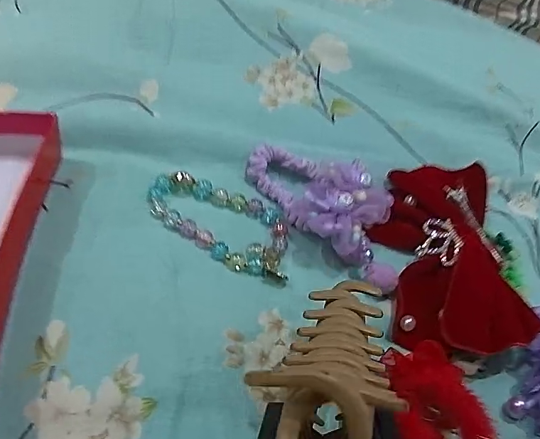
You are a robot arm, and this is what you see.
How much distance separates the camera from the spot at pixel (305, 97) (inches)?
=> 10.7 inches
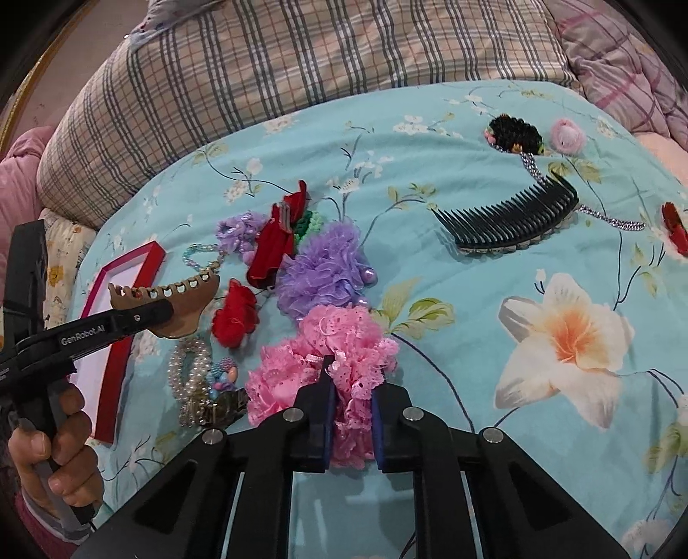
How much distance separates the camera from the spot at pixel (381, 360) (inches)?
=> 4.2 inches
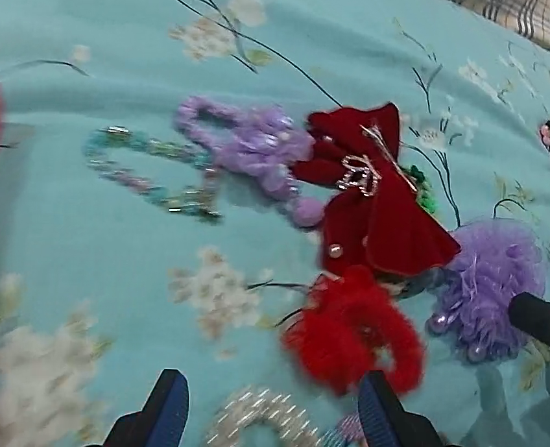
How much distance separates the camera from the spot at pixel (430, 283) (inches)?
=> 8.5 inches
